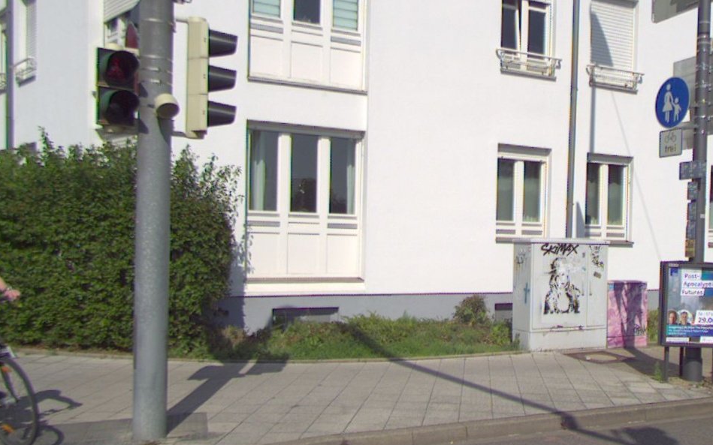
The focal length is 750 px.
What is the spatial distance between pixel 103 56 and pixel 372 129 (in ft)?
20.1

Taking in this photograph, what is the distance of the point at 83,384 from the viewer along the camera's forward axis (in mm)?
7963

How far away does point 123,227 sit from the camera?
9.63 meters

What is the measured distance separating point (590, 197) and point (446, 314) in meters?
3.84

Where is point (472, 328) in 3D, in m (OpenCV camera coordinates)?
(1.72, 1.51, 10.81)

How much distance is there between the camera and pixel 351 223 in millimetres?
11634

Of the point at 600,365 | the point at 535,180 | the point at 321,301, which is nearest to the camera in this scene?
the point at 600,365

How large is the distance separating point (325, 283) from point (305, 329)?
1375mm

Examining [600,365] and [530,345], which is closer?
[600,365]

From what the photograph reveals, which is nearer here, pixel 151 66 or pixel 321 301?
pixel 151 66

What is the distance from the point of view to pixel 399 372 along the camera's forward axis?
8.38 metres

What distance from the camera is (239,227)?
10858 mm

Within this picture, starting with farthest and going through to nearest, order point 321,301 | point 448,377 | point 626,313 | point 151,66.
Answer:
point 321,301
point 626,313
point 448,377
point 151,66

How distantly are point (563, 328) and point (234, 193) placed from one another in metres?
4.95

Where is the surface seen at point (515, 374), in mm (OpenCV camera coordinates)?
(1812, 1663, 8283)

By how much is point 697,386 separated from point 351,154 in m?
6.34

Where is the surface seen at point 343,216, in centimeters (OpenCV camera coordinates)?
(-18, -9, 1162)

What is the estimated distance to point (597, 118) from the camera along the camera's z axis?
43.0 ft

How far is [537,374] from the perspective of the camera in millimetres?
8240

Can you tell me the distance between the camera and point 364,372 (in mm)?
8343

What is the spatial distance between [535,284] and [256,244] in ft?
13.4

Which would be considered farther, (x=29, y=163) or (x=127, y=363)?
(x=29, y=163)

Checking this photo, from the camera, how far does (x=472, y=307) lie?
1127cm
